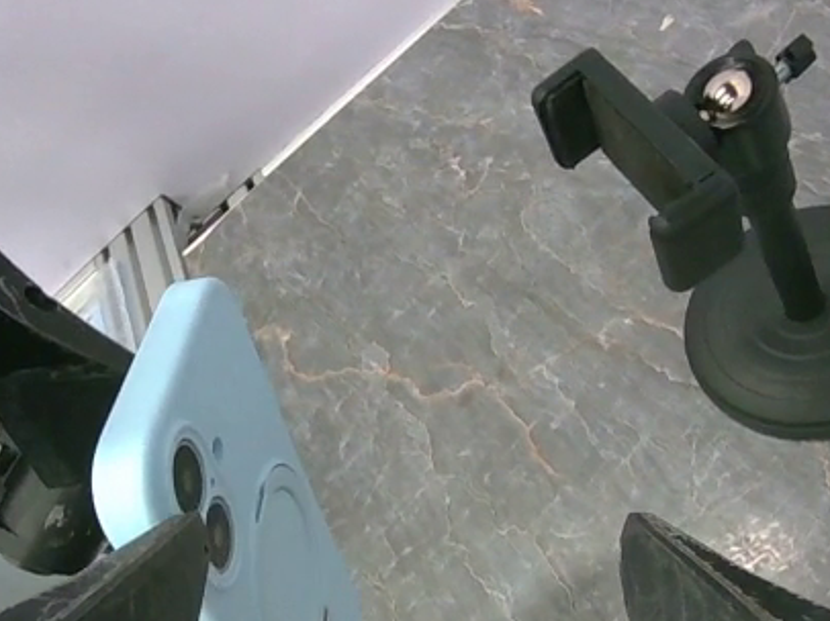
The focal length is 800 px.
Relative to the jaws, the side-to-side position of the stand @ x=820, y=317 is 17.7 centimeters to the right.
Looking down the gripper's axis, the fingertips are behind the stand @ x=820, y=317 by 17.9 centimeters.
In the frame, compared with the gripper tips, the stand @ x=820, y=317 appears higher.
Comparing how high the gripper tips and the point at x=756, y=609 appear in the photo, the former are higher.
